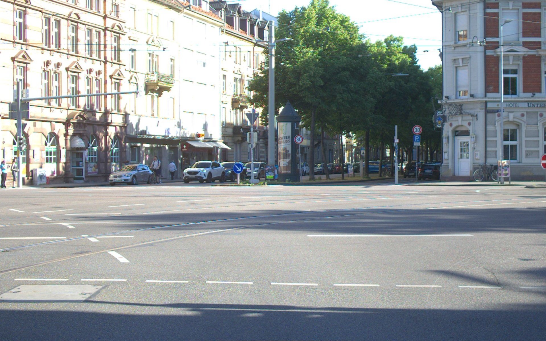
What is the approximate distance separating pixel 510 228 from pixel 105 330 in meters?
12.4

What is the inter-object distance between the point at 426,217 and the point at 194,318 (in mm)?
13558

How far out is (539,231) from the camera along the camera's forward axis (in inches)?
720

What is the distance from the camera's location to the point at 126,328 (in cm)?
821

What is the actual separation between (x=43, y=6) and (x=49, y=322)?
57543 mm

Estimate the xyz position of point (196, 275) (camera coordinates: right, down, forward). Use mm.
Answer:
(-879, 1269, 11498)

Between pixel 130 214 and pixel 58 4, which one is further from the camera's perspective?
pixel 58 4

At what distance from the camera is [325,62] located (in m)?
68.7

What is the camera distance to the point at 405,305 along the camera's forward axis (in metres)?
9.62

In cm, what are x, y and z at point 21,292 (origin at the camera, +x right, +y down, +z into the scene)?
(-255, 127, 995)

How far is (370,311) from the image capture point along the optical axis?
929cm

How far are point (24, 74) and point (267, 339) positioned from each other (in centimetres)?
5582

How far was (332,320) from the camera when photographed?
8.76m

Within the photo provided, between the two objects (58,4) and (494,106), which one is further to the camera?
(58,4)

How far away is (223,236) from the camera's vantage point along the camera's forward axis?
16.8 metres

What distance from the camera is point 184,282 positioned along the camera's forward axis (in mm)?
10969

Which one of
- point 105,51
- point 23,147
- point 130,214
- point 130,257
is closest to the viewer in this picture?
point 130,257

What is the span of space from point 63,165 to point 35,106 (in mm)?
9055

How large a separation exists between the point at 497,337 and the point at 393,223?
470 inches

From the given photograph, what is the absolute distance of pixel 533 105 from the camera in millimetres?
57369

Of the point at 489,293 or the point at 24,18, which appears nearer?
the point at 489,293

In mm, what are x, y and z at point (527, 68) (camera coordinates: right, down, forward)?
(15182, -5822, 57589)

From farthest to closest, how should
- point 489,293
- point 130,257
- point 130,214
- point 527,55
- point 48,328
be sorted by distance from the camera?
1. point 527,55
2. point 130,214
3. point 130,257
4. point 489,293
5. point 48,328
